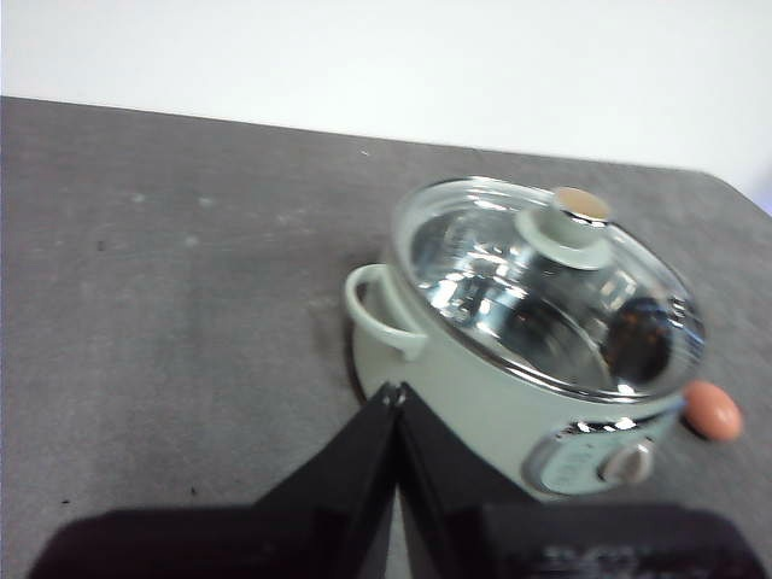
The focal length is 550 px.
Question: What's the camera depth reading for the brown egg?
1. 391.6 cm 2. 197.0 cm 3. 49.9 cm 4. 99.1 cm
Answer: 3

